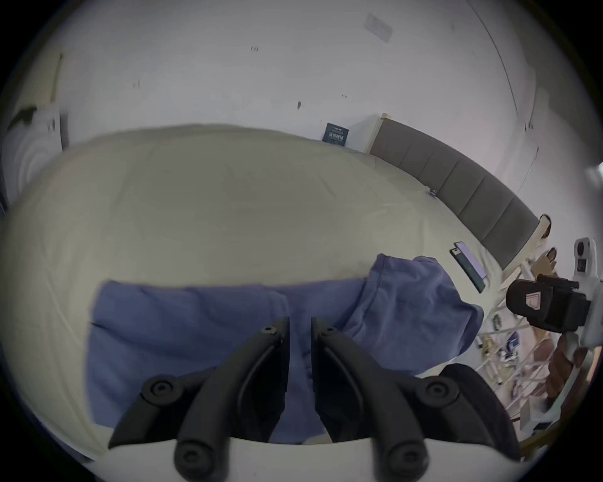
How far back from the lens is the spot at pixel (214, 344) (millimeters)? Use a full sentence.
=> The spot at pixel (214, 344) has a depth from the camera of 120 millimeters.
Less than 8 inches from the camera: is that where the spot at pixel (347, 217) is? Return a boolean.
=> False
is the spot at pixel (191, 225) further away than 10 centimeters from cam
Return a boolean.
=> True
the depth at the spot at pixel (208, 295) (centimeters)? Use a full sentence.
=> The depth of the spot at pixel (208, 295) is 14.5 centimeters.
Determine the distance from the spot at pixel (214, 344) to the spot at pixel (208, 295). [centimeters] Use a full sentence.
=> The distance of the spot at pixel (214, 344) from the spot at pixel (208, 295) is about 4.5 centimeters.
